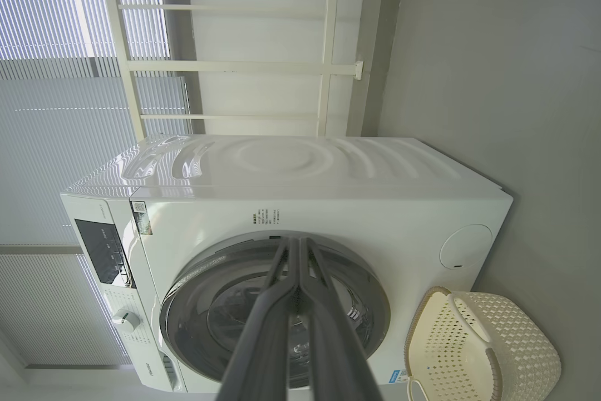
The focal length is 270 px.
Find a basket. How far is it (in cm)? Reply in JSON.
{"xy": [467, 373], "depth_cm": 58.4}
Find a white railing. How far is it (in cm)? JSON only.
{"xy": [324, 68], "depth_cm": 105.4}
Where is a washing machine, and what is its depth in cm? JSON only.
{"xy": [185, 212], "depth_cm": 44.4}
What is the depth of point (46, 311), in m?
1.577
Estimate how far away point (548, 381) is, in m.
0.370
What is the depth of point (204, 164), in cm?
55.6
